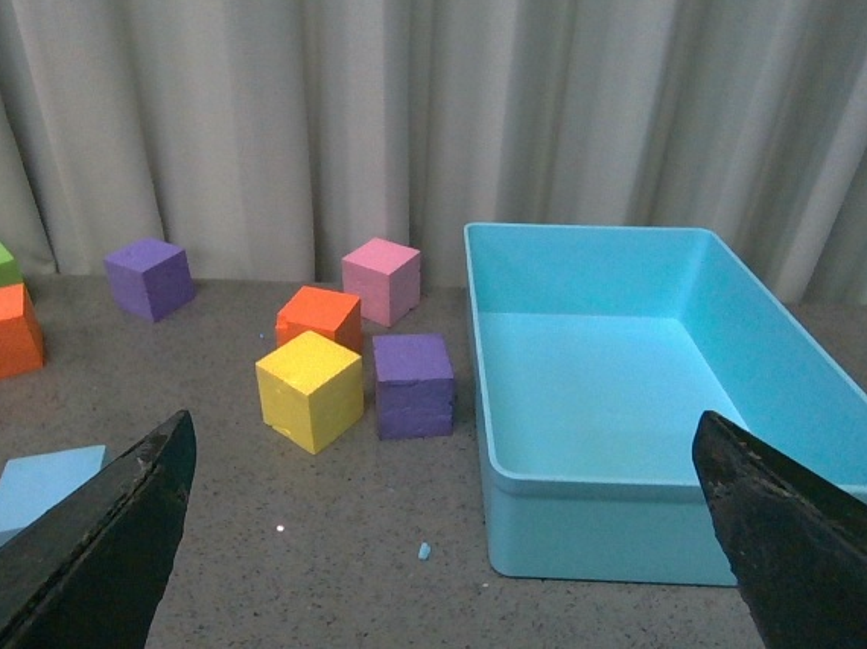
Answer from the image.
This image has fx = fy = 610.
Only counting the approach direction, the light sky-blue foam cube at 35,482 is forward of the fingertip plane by 18.7 cm.
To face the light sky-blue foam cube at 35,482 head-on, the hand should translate 22.4 cm to the left and 22.0 cm down.
